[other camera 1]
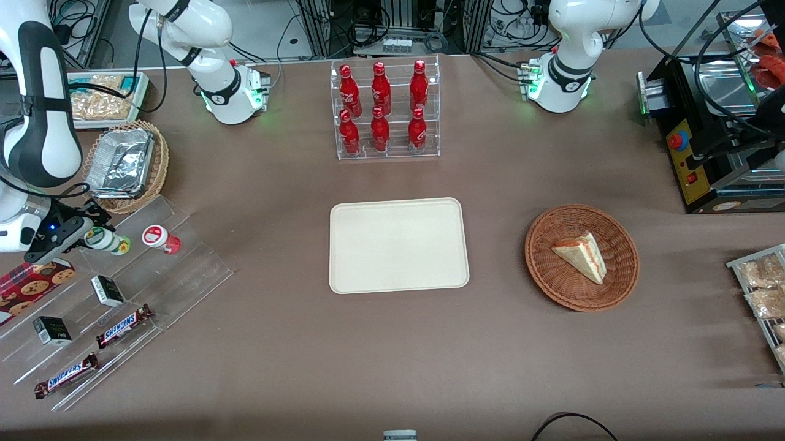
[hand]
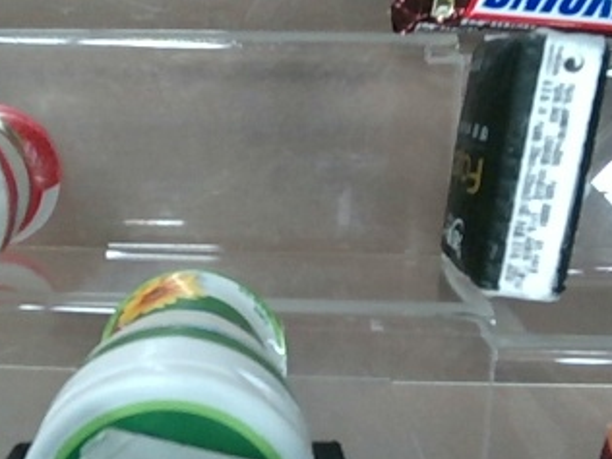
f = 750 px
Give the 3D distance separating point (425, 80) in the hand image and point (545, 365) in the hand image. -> approx. 0.157m
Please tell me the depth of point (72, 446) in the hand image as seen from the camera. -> approx. 0.123m
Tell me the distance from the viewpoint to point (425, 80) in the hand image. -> approx. 0.348m
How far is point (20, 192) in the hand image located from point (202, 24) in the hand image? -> approx. 0.155m
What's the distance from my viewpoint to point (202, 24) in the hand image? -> approx. 0.339m
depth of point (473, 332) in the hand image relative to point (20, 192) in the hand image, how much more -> approx. 0.032m
